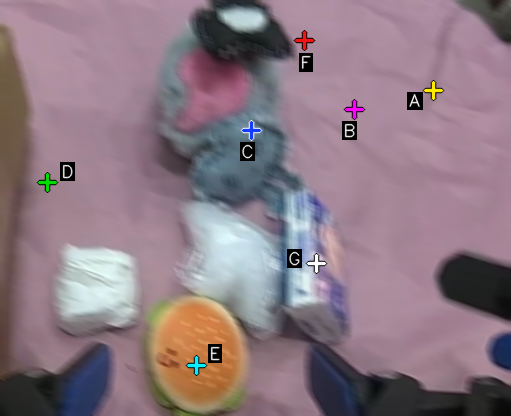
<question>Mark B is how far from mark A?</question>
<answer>Approximately 4.1 inches.</answer>
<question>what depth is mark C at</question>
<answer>Approximately 9.8 inches.</answer>
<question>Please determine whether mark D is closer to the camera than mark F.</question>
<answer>Yes.</answer>
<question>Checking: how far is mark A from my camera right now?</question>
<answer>Approximately 15.8 inches.</answer>
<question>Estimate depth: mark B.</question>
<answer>Approximately 14.1 inches.</answer>
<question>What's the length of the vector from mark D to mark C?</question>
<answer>Approximately 5.1 inches.</answer>
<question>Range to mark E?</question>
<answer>Approximately 8.0 inches.</answer>
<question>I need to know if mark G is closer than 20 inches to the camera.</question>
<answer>Yes.</answer>
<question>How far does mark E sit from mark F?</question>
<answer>Approximately 11.8 inches.</answer>
